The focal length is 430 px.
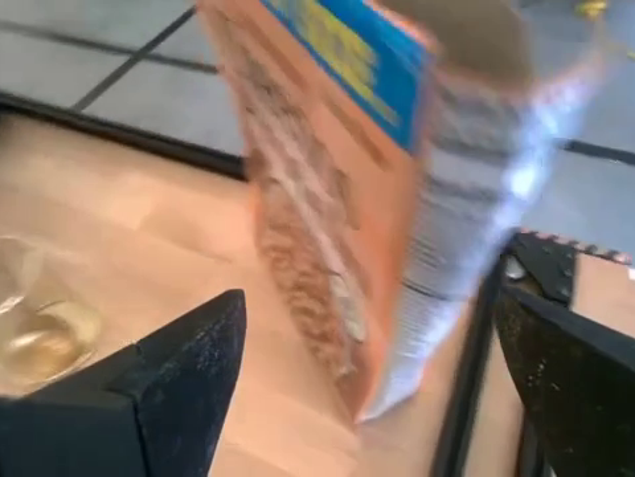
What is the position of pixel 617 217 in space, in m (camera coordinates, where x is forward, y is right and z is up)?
(1.535, 1.092, 0.075)

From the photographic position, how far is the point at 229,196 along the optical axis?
489 mm

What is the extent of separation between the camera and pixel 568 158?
5.624ft

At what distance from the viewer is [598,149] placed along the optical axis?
1.751 metres

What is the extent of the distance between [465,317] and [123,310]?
316 mm

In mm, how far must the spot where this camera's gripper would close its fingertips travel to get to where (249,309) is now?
308

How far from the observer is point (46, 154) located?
0.546 meters

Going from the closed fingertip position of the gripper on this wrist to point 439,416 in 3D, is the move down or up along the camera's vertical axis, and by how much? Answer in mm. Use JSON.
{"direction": "down", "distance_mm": 122}

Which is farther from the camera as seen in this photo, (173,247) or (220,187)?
(220,187)

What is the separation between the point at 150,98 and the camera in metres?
2.026

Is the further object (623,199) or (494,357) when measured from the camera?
(623,199)

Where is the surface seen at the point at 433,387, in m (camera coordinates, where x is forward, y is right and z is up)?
(0.352, 0.095, -0.122)

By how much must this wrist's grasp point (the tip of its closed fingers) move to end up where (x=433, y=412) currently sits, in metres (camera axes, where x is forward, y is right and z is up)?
(0.231, 0.079, -0.120)

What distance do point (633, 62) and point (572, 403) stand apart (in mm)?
2665

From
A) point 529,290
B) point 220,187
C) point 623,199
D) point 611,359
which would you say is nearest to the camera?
point 611,359

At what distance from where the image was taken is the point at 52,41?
2.422 m

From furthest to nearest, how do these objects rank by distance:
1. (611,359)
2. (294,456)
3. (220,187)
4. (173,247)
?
(220,187) → (173,247) → (294,456) → (611,359)

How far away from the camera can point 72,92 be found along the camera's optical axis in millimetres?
2107

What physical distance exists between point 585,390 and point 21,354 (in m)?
0.396

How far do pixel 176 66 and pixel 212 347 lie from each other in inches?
93.73

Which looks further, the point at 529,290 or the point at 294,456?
the point at 529,290

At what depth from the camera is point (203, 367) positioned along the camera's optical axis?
8.1 cm

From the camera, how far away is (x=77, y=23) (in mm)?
2532

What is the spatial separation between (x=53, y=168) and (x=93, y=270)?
0.582 ft

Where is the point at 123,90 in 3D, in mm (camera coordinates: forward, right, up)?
(2074, -926, 705)

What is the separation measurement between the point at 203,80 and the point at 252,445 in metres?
2.051

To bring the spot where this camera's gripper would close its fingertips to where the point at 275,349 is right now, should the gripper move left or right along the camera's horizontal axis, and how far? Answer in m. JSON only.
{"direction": "left", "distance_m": 0.050}
